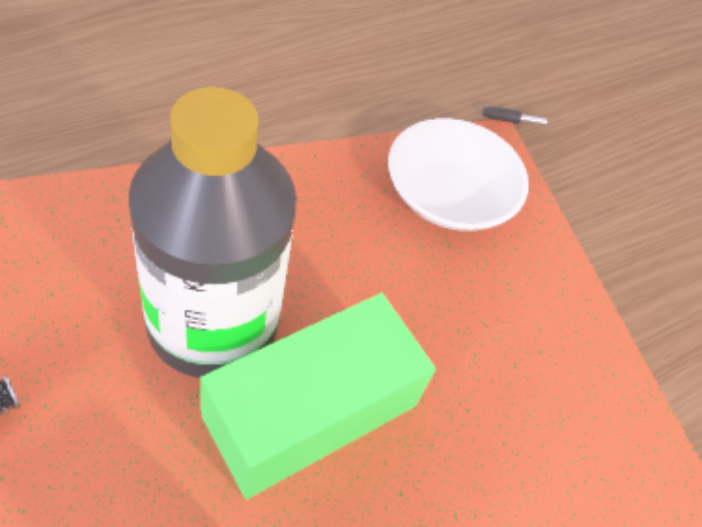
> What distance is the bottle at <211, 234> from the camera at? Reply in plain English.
The z-distance from the camera to the bottle at <211, 234> is 273 millimetres.
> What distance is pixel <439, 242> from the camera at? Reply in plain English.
The z-distance from the camera to pixel <439, 242> is 422 millimetres.
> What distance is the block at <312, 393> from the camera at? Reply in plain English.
The z-distance from the camera to the block at <312, 393> is 316 millimetres.
